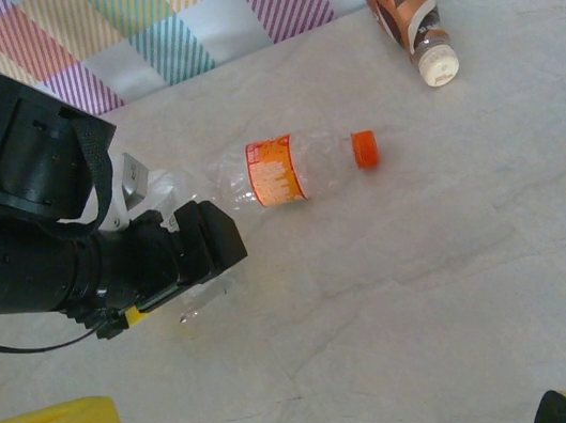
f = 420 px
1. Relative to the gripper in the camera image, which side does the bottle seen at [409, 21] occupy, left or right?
right
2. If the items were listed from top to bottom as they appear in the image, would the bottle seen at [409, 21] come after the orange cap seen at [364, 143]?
no
